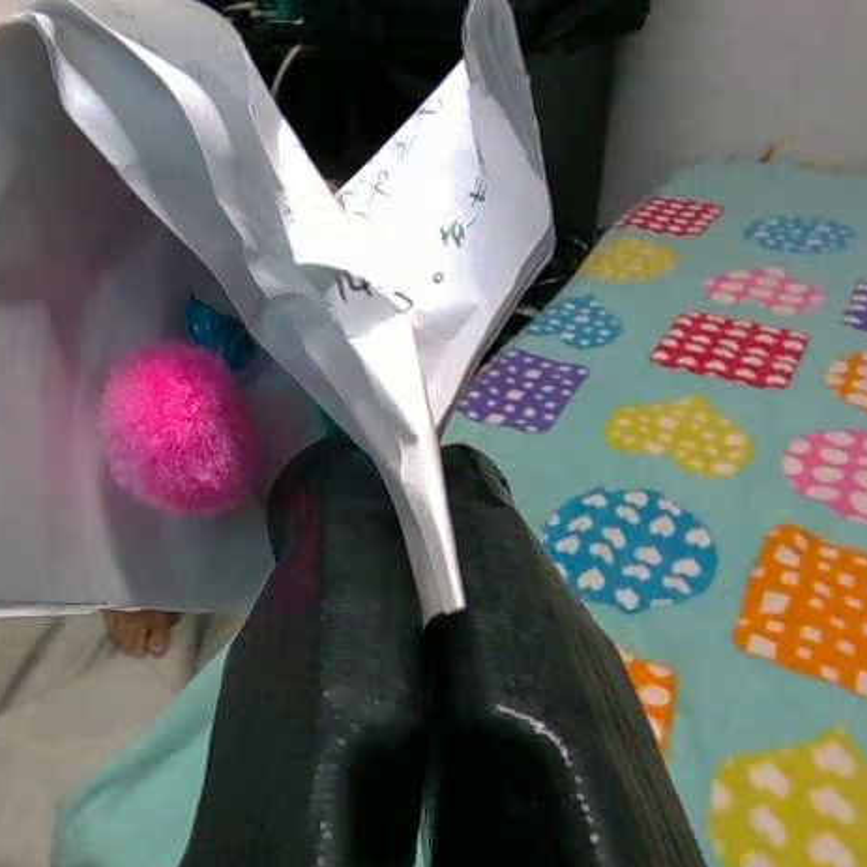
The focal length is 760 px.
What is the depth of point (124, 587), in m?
0.106
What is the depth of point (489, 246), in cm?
10.9
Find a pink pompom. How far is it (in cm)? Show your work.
Position in the image: (178, 427)
Endpoints: (178, 341), (178, 514)
Span in pixels = 514 - 341 = 173 px
Actual span ≈ 2.3 cm
Distance = focal length × actual span / span in pixels = 760 × 2.3 / 173 = 10.1 cm
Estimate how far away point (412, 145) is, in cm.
11.3
